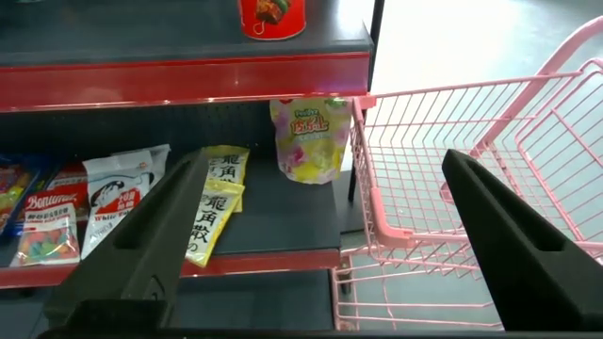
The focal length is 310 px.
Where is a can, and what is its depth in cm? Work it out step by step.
Pixel: (273, 18)
Edge pixels: (241, 20), (304, 20)
Size in the image = 304 - 241 = 63 px
True size ~ 5.9 cm
Depth = focal length * true size / size in the image = 310 * 5.9 / 63 = 29.0 cm
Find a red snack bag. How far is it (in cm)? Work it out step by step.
Pixel: (49, 248)
Edge pixels: (45, 264), (52, 190)
Size in the image = sqrt((52 - 45)**2 + (264 - 190)**2) = 74 px
True size ~ 15.4 cm
Depth = focal length * true size / size in the image = 310 * 15.4 / 74 = 64.5 cm
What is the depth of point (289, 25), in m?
0.289
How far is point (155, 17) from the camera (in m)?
0.344
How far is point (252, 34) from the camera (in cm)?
29.7
